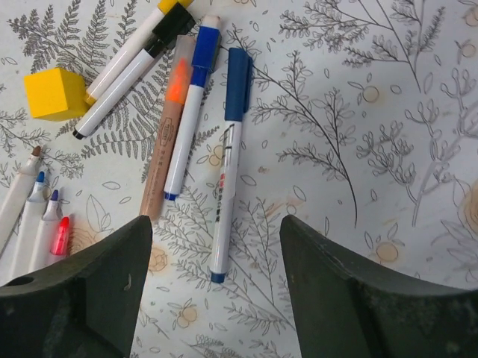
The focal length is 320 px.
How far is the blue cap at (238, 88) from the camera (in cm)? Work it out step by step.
Real size ≈ 4.1 cm
Opposite edges: (236, 121), (241, 49)
Size in pixels = √((241 − 236)² + (121 − 49)²) = 72 px
Depth = focal length × real size / size in pixels = 320 × 4.1 / 72 = 18.2 cm
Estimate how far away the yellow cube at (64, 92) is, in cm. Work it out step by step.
Real size ≈ 3.4 cm
Opposite edges: (28, 100), (85, 89)
Size in pixels = √((85 − 28)² + (100 − 89)²) = 58 px
Depth = focal length × real size / size in pixels = 320 × 3.4 / 58 = 18.8 cm
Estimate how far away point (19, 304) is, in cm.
5.2
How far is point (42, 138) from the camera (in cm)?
21.9
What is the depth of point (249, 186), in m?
0.20
